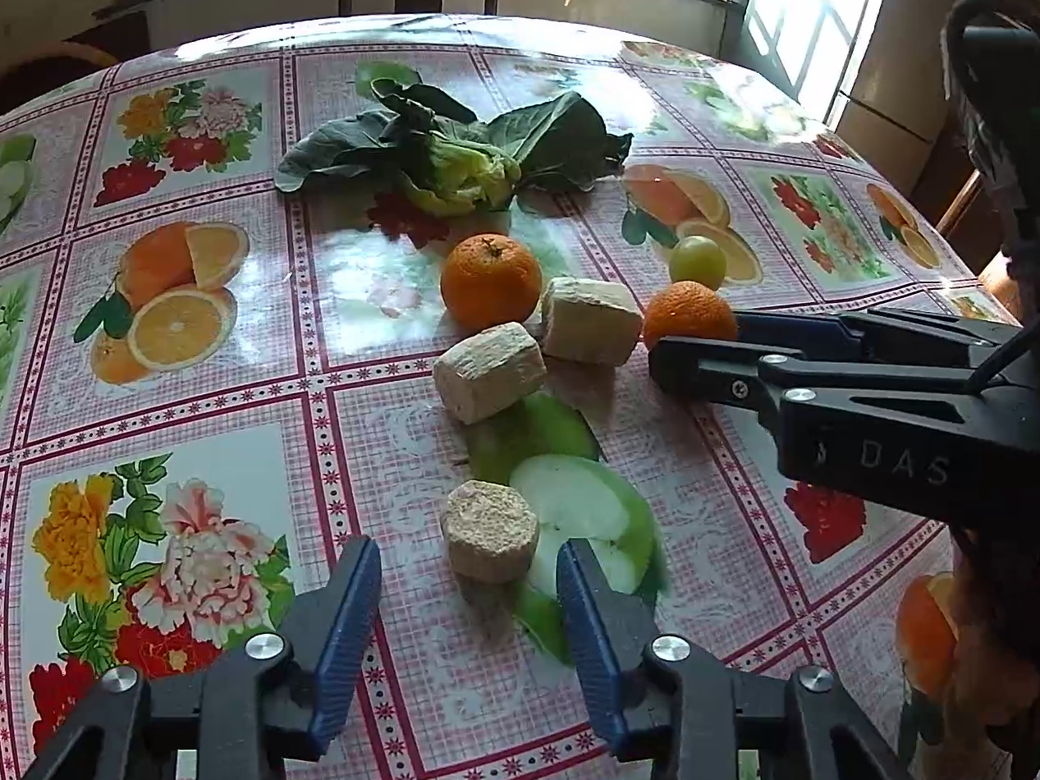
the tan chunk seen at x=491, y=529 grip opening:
23 mm
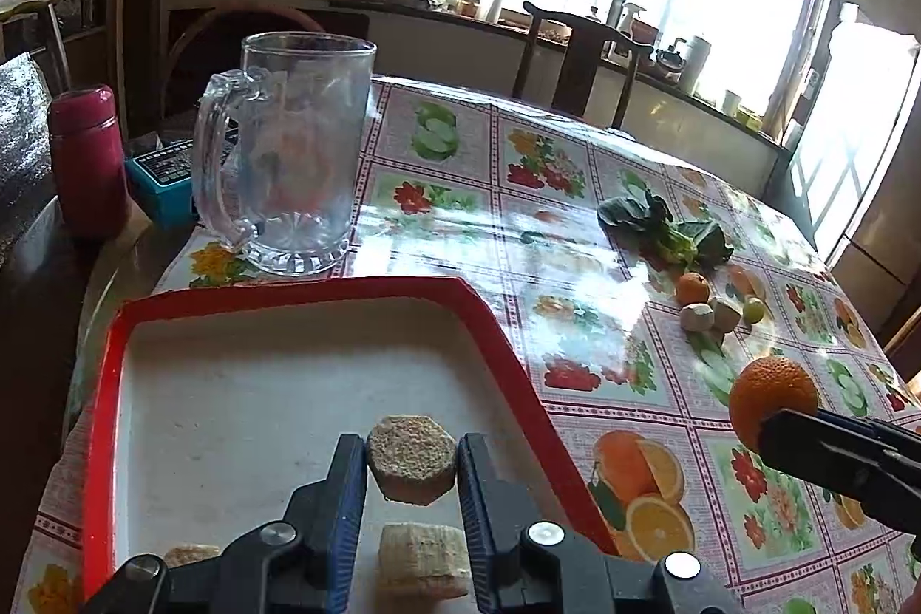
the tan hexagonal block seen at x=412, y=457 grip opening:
22 mm
